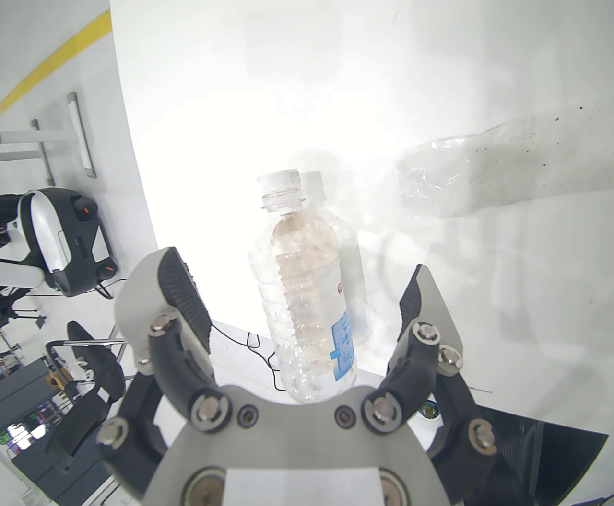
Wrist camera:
Tell which is farther away: the point at (104, 150) or the point at (128, 248). Answer in a sentence.
=> Between the point at (104, 150) and the point at (128, 248), the more distant from the lens is the point at (128, 248).
How far off is the point at (112, 169) from whoever took this picture? Answer in a sentence.
=> Judging by eye, the point at (112, 169) is 1.23 m from the camera.
Find the depth of the point at (119, 214). Answer in a sentence.
=> The camera is separated from the point at (119, 214) by 1.35 m.
Which one is less deep in the scene, the point at (108, 49) or the point at (53, 193)? Answer in a sentence.
=> Out of the point at (108, 49) and the point at (53, 193), closest to the camera is the point at (108, 49).
How far back from the lens is the point at (118, 189)? Answer in a sentence.
=> In this image, the depth of the point at (118, 189) is roughly 1.27 m.
